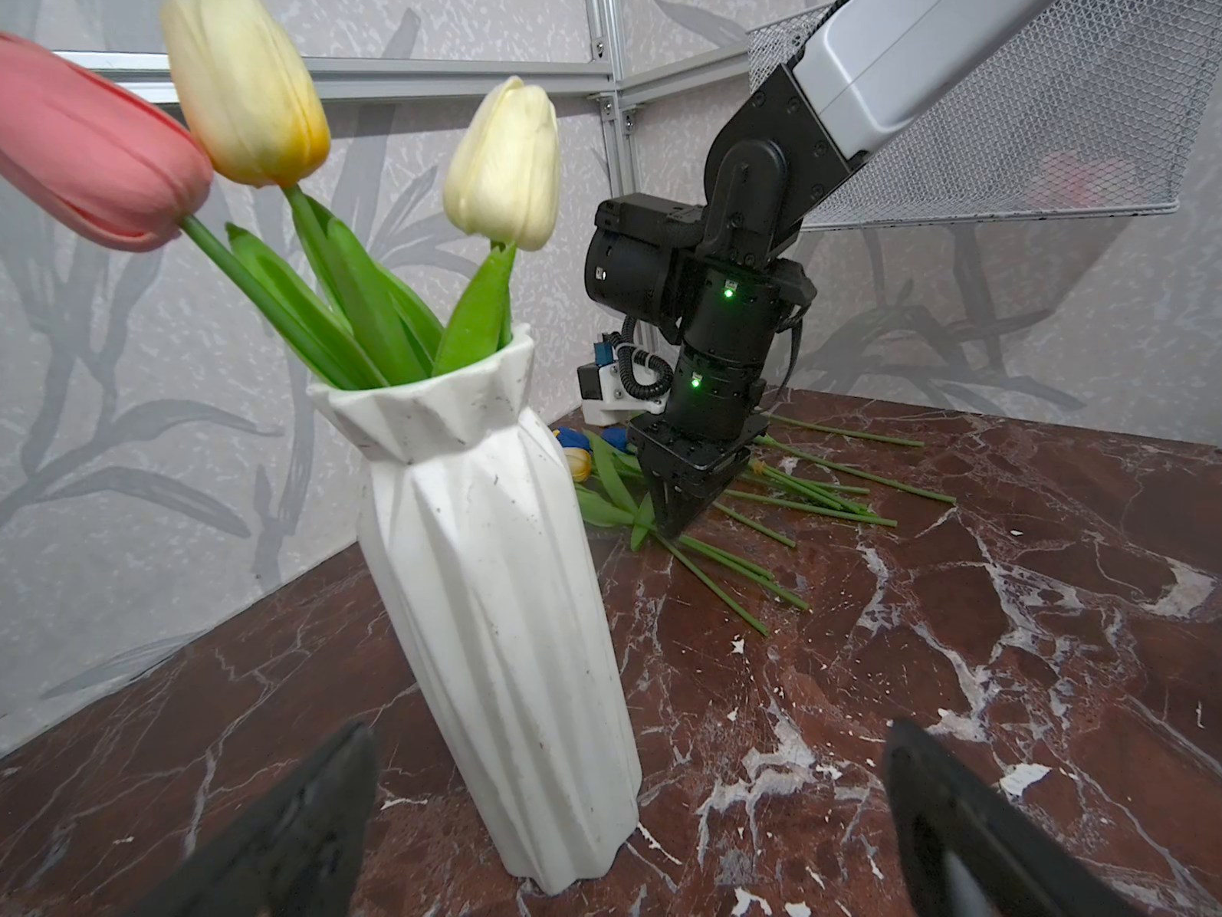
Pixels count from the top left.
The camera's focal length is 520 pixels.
Q: From the camera's view, to catch the yellow tulip located at <245, 87> before it topples sideways into the cream tulip located at <501, 186>, put the support on its left or right side?
A: right
Q: Which of the cream tulip located at <501, 186> or the white faceted vase located at <475, 547> has the larger y coordinate if y increases upward in the image?
A: the cream tulip
Q: To wedge a folded napkin into the gap between the cream tulip located at <501, 186> and the yellow tulip located at <245, 87>, which side of the yellow tulip located at <245, 87> should it go against, from the camera's view: left or right?
A: right
Q: A horizontal scan of the image sees the white faceted vase located at <475, 547> before the pink artificial tulip located at <87, 148>. At which edge, right or left, does the scan finish?
A: left
Q: If the white faceted vase located at <475, 547> were mistakenly moved to exactly where the pink artificial tulip located at <87, 148> is, would it shift to the right or left?
A: left
